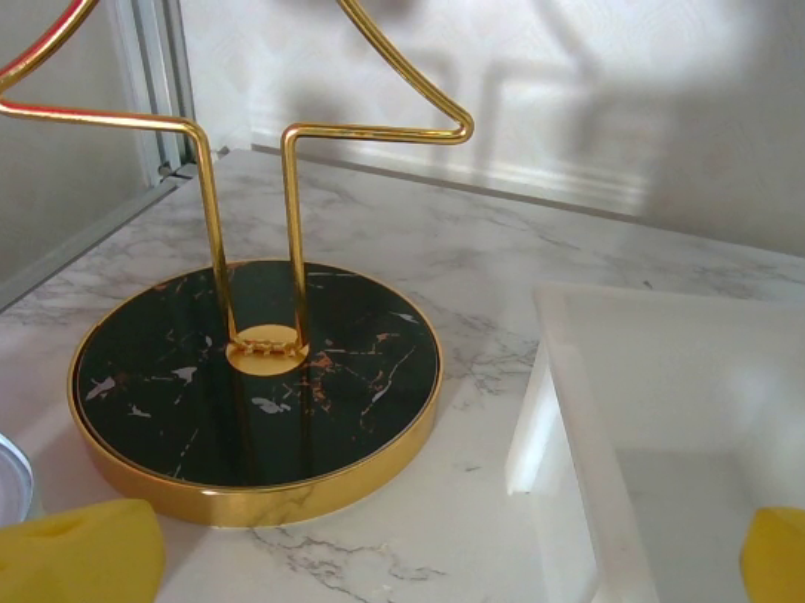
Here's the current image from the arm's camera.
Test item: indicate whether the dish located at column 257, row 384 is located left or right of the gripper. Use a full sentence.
To grasp the dish located at column 257, row 384, the jaws have to slide left.

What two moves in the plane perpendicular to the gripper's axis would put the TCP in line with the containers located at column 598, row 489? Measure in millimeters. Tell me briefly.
Shift 36 millimeters right and 28 millimeters down.

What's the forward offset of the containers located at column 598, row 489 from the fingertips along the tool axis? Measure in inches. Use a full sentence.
The forward offset of the containers located at column 598, row 489 from the gripper's fingertips along the tool axis is 1.6 inches.

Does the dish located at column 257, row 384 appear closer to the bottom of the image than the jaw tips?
No.

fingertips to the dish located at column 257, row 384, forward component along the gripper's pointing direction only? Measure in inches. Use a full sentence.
Counting only the direction the gripper points, the dish located at column 257, row 384 is ahead of the jaw tips by 5.2 inches.

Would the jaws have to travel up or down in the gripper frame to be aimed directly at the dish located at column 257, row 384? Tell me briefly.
It's down.

